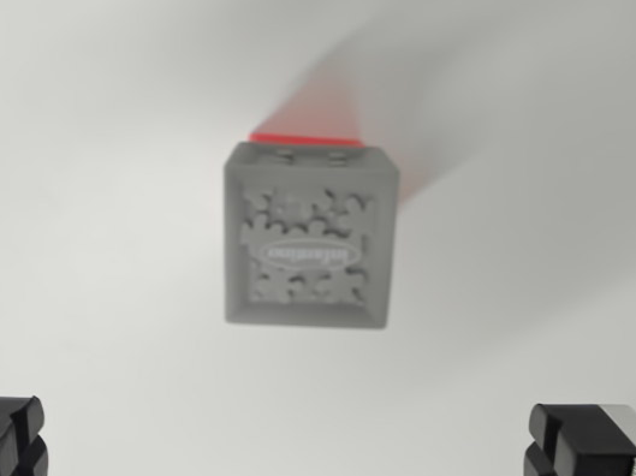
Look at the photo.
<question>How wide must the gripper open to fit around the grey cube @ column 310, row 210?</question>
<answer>0.054 meters.</answer>
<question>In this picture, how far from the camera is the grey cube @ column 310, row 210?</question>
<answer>0.195 meters.</answer>
